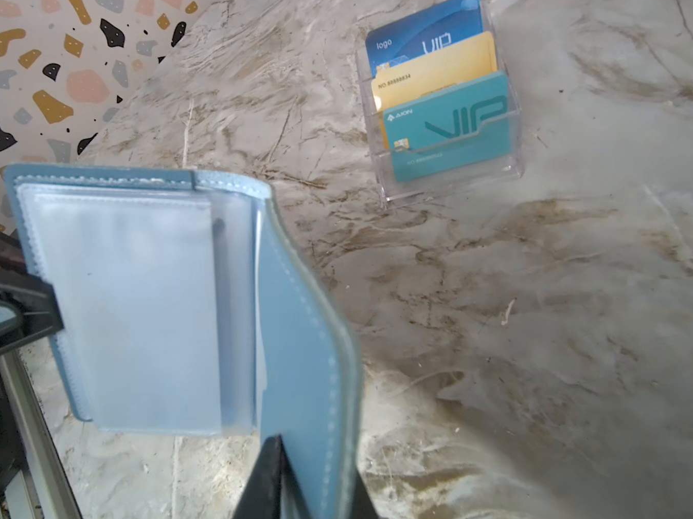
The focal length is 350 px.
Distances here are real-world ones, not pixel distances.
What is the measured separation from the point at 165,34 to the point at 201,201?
0.68 metres

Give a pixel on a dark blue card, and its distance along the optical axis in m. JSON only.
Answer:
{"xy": [426, 36], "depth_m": 0.281}

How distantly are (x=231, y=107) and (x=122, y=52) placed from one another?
1.013ft

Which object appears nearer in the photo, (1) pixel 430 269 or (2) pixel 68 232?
(2) pixel 68 232

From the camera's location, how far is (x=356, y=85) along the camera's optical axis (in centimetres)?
37.3

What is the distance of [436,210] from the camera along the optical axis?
28.3cm

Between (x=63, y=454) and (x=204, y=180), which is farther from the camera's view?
(x=63, y=454)

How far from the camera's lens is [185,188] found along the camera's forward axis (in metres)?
0.10

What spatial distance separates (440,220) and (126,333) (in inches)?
8.96

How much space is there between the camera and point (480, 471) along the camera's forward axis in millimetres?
206

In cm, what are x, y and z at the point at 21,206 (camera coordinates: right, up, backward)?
(-9.9, 1.5, -9.3)

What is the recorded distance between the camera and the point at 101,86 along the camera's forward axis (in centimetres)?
54.4

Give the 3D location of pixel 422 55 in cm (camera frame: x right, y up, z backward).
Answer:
(5.6, 14.6, -27.3)

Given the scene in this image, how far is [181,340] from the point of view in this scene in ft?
0.38

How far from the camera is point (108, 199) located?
9.4 cm

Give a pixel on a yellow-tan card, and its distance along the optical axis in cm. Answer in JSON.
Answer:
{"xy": [438, 71], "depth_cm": 27.2}

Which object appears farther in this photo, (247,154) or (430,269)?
(247,154)

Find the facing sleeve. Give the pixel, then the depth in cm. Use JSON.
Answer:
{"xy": [138, 298], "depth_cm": 10.8}

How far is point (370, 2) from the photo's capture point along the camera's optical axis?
1.408 ft

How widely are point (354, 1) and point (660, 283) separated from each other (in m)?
0.42

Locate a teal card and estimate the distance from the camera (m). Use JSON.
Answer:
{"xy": [448, 122], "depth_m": 0.269}

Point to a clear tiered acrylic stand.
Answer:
(454, 180)
